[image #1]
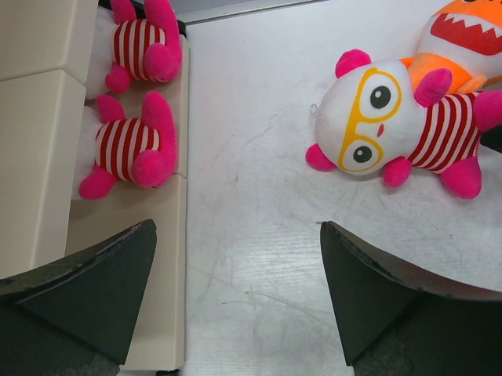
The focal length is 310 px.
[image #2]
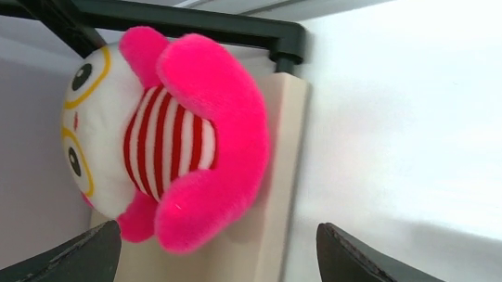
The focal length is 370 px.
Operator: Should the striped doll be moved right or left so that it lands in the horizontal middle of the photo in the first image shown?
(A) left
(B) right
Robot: (B)
